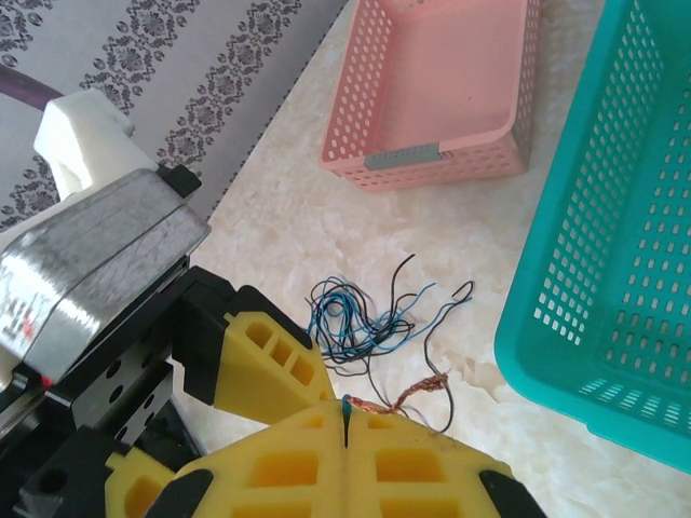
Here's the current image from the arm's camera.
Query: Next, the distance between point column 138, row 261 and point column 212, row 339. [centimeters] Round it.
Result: 8
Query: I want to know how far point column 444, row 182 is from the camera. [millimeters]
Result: 459
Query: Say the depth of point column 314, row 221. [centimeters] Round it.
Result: 56
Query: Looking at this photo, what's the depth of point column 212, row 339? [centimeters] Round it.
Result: 17
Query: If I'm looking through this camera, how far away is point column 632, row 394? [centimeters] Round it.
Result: 27
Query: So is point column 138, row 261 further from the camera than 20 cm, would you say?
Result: no
